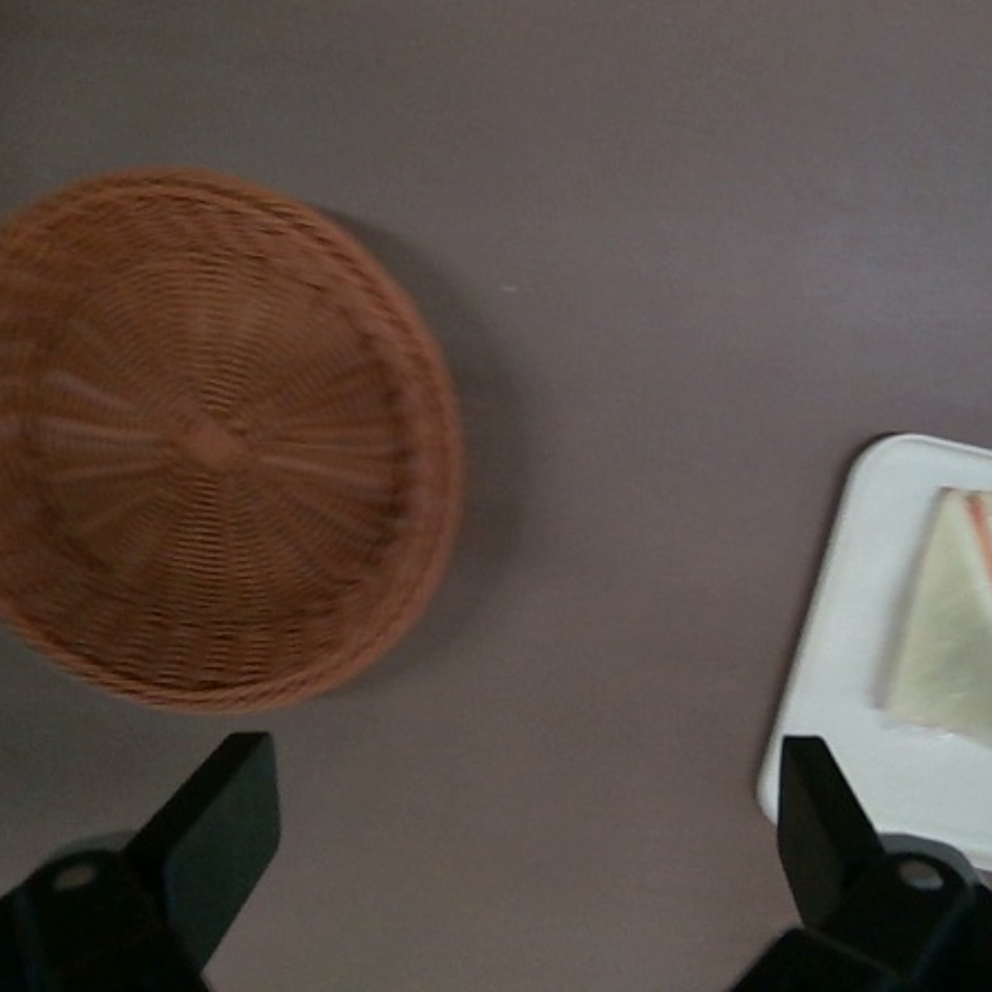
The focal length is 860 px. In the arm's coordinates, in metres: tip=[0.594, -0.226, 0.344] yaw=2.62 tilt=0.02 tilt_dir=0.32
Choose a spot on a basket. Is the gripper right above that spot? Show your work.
Basket: pixel (184, 440)
Going straight down, the gripper lands at: (582, 457)
Error right in the image ≈ -0.228 m
Error up in the image ≈ 0.015 m
Image right, in the arm's axes = (cos(yaw), sin(yaw)) = (cos(2.62), sin(2.62)) = (-0.867, 0.498)
Image up, in the arm's axes = (-sin(yaw), cos(yaw)) = (-0.498, -0.867)
Move = error right * image right + error up * image up = -0.228 * (-0.867, 0.498) + 0.015 * (-0.498, -0.867) = (0.190, -0.127) m
Goal = tip + move = (0.594, -0.226) + (0.190, -0.127) = (0.784, -0.353) m
Length of the move = sqrt(0.190^2 + (-0.127)^2) = 0.229 m
Lined up (within 0.02 m)? 0.229 >= 0.02, so no
